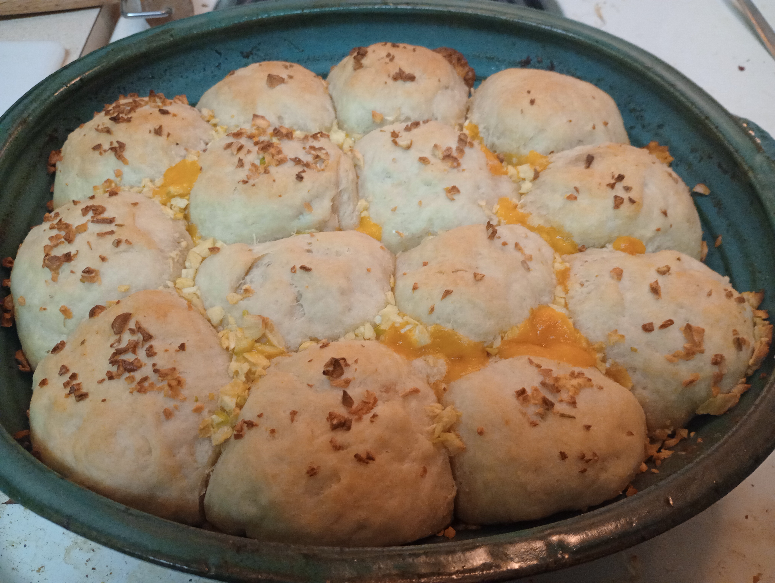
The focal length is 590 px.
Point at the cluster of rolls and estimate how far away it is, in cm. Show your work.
Position in the image: (368, 303)
Endpoints: (15, 308), (759, 297)
Apparent span = √((759 - 15)² + (308 - 297)²) = 744 px
True span ≈ 29.5 cm
Depth = focal length · true span / apparent span = 590 · 29.5 / 744 = 23.4 cm
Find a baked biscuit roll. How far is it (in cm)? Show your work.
Position in the image: (335, 454)
Endpoints: (209, 484), (430, 431)
Apparent span = √((430 - 209)² + (484 - 431)²) = 227 px
True span ≈ 7.7 cm
Depth = focal length · true span / apparent span = 590 · 7.7 / 227 = 20.0 cm
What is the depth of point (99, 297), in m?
0.236
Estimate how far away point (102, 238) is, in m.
0.241
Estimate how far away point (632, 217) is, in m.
0.256
